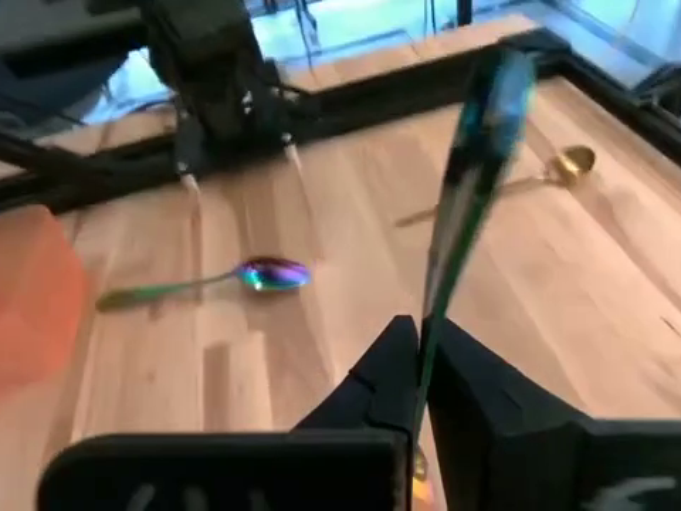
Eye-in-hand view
The camera's distance to pixel x=0, y=314 comes out to 303mm.
The vector from pixel x=118, y=43 to pixel x=0, y=314 has a length of 574mm.
Depth-wise, pixel x=213, y=142 exceeds pixel x=563, y=256 by 152mm.
